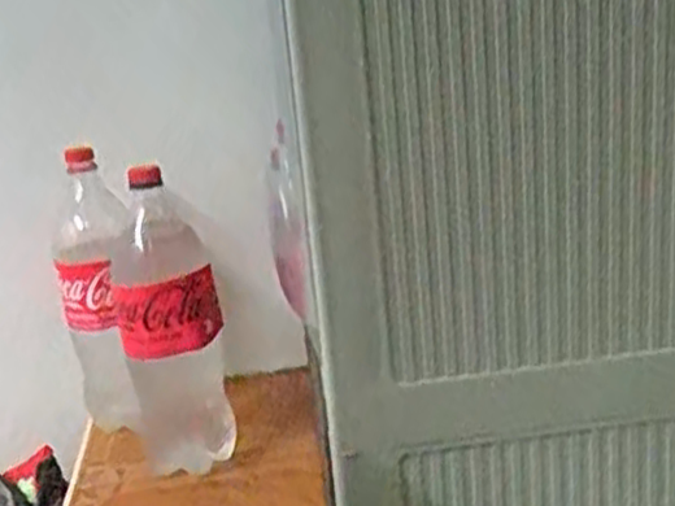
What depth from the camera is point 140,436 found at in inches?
37.86

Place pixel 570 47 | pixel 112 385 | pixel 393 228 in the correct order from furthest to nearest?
pixel 112 385 → pixel 393 228 → pixel 570 47

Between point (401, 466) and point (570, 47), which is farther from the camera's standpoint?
point (401, 466)

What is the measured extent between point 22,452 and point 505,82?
826 millimetres

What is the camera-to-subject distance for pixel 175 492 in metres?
0.881

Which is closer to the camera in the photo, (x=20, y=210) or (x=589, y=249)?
(x=589, y=249)

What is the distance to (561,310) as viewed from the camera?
1.411ft

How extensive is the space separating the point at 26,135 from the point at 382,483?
0.715 metres

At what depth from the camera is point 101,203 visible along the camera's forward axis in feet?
3.168

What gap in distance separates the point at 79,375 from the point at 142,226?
23.4 centimetres

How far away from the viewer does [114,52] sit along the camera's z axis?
3.088ft

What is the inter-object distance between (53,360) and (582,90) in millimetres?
783

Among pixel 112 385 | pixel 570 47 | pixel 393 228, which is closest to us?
pixel 570 47

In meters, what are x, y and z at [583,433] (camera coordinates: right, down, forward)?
(0.120, 0.089, 0.438)

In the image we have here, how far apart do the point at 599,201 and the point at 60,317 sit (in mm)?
736

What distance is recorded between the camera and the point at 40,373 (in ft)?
3.369

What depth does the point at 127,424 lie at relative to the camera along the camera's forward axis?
3.153 feet

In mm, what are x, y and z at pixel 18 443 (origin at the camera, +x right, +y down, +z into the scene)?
(-359, 214, 1036)

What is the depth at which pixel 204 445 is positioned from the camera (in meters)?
0.911

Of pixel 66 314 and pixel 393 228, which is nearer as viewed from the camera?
pixel 393 228

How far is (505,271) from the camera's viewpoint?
16.77 inches

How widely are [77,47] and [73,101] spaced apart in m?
0.057

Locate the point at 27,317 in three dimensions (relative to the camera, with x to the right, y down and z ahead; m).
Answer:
(-0.346, 0.072, 1.028)
